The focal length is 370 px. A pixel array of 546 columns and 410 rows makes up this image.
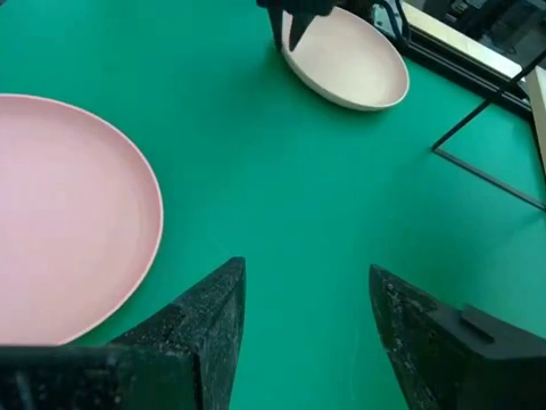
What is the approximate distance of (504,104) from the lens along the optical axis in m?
0.61

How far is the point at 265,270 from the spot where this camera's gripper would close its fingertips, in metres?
0.21

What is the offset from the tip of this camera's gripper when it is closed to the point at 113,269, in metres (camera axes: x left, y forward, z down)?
(0.123, 0.152, 0.027)

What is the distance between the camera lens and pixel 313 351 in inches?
11.67

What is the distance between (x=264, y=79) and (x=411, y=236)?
24.2cm

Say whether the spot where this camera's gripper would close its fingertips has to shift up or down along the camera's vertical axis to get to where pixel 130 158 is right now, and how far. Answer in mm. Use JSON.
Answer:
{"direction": "up", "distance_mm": 56}

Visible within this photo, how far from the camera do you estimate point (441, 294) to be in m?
0.37

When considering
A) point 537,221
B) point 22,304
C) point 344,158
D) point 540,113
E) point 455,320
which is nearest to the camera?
point 455,320

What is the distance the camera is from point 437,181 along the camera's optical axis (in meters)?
0.46

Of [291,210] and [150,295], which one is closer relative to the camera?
[150,295]

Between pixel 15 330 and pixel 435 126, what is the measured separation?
0.51m

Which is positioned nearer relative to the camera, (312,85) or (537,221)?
(312,85)

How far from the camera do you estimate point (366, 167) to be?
0.42m

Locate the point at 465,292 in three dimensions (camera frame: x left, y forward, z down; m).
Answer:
(-0.202, 0.386, 0.091)

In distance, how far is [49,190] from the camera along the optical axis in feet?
0.89

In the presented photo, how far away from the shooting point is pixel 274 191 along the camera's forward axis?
358 mm

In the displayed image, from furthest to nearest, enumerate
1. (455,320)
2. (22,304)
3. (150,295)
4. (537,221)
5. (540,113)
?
(537,221)
(540,113)
(150,295)
(22,304)
(455,320)

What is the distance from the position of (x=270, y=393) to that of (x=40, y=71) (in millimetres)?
337

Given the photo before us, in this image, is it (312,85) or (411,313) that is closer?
(411,313)

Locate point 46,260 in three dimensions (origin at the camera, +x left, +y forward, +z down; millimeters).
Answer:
(156, 250, 38)

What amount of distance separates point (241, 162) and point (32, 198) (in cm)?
17.8

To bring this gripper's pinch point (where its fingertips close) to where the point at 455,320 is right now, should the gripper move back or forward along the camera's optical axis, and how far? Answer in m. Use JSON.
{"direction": "back", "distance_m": 0.042}

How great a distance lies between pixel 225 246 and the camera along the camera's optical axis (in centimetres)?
31.2

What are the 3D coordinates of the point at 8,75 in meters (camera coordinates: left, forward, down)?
(0.229, 0.312, -0.112)

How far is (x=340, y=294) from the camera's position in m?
0.33

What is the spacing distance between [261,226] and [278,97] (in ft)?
0.55

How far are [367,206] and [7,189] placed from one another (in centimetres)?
32.1
